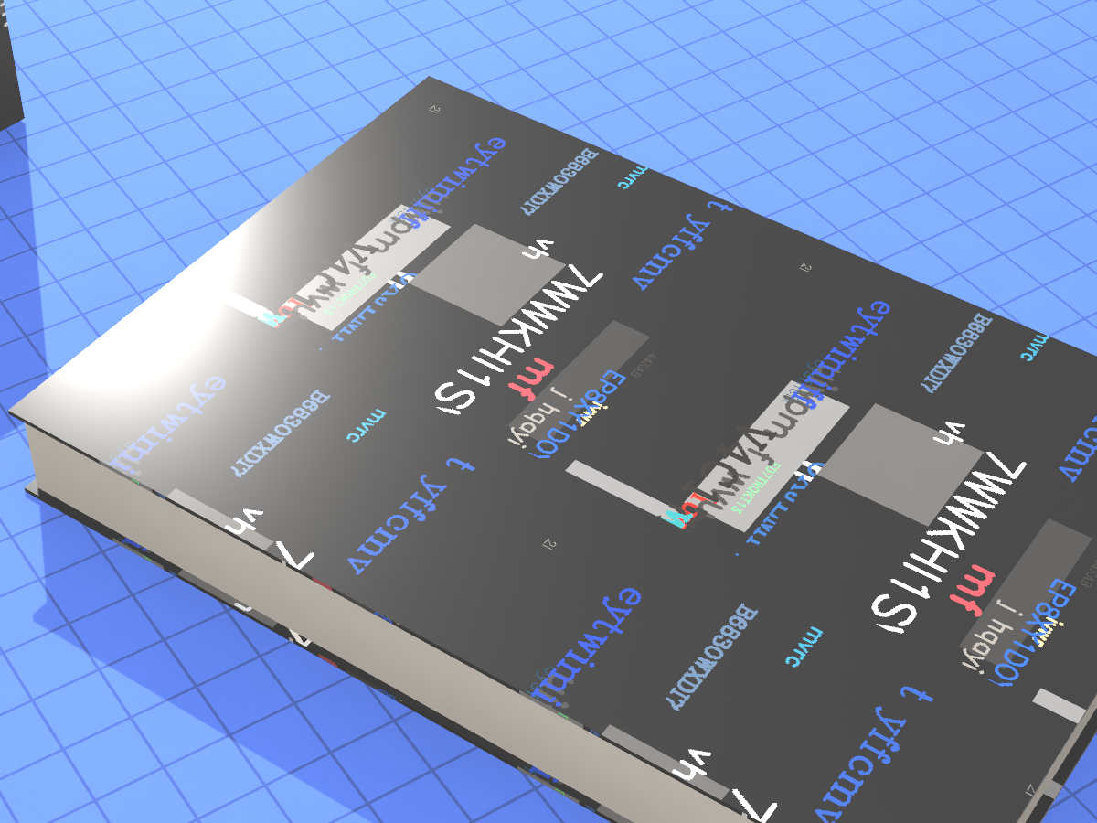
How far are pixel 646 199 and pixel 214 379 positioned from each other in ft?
0.326

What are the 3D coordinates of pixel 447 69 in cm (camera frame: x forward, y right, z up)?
(50.7, -2.4, 8.1)

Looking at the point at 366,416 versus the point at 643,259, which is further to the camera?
the point at 643,259

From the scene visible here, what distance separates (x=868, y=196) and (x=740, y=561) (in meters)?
0.137

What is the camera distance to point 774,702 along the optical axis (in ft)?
1.133

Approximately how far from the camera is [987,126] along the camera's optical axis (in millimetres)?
496

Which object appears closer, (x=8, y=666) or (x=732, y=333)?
(x=8, y=666)

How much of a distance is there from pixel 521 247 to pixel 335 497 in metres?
0.077

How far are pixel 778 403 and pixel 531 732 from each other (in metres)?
0.082

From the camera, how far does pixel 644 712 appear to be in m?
0.343

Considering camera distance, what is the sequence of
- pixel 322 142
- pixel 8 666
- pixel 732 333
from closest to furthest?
1. pixel 8 666
2. pixel 732 333
3. pixel 322 142

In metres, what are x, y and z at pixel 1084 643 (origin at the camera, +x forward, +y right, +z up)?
(0.356, 0.089, -0.038)

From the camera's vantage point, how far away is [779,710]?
0.344 meters

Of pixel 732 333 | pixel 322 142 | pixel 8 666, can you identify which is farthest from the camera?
pixel 322 142

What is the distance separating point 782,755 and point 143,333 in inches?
5.88

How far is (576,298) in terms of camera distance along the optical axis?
16.38 inches

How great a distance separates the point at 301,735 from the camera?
365 mm

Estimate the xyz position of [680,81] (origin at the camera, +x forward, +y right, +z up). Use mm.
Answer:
(506, 31, 78)

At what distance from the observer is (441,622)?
1.168ft

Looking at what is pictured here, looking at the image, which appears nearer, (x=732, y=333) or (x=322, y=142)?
(x=732, y=333)

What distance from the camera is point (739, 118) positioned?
496mm

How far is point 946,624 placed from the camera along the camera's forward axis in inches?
14.10

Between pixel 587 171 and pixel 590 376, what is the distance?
62 millimetres
